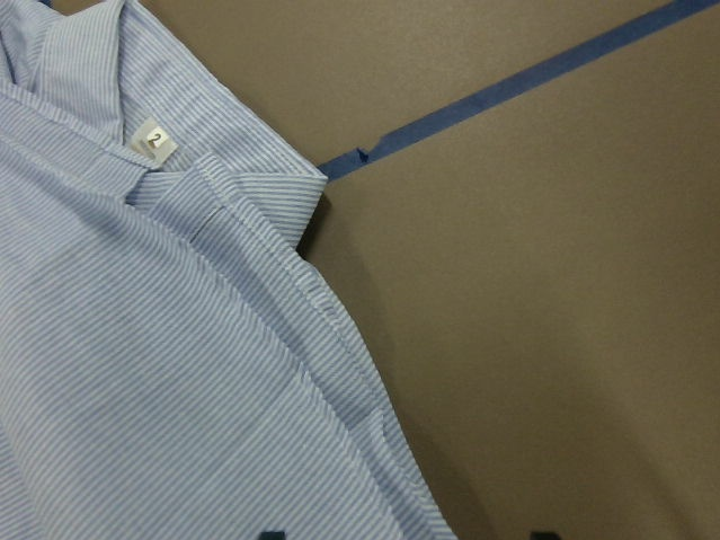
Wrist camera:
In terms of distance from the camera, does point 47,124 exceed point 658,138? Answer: Yes
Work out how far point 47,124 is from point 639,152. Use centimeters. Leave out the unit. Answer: 27.1
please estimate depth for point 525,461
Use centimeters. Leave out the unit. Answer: 19.5
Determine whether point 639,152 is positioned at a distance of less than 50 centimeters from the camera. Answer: Yes
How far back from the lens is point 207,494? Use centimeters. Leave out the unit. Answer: 18.9
